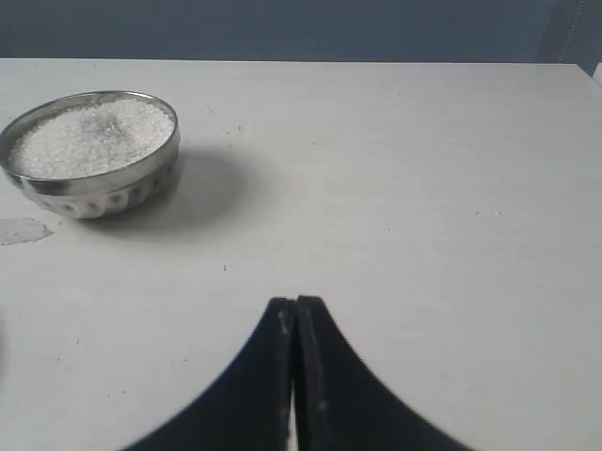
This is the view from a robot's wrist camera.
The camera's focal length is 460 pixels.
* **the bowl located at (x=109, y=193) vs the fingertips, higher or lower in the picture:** Higher
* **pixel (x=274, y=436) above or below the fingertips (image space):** Below
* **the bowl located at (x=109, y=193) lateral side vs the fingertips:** Left
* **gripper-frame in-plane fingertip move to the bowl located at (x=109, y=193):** 5.5 inches left, 1.6 inches down
